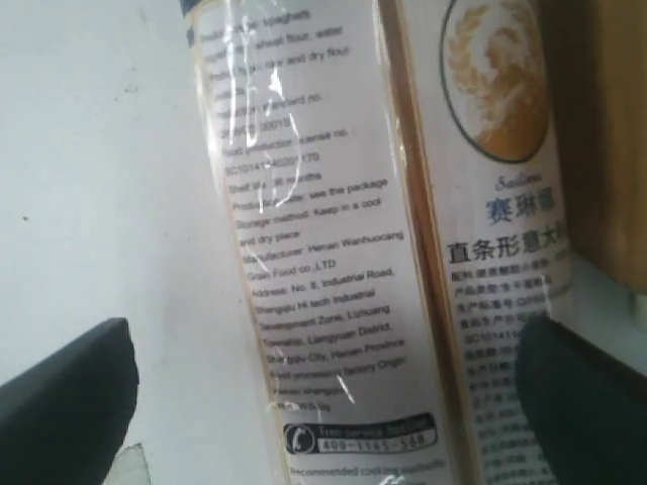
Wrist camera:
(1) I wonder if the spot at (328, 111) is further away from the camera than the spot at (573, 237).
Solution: no
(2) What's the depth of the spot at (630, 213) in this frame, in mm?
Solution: 123
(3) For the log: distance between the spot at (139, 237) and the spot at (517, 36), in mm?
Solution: 114
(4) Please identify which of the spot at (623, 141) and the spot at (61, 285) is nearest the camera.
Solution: spot at (623, 141)
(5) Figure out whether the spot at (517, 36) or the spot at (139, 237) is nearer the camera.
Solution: spot at (517, 36)
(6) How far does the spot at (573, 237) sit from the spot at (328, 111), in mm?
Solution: 82
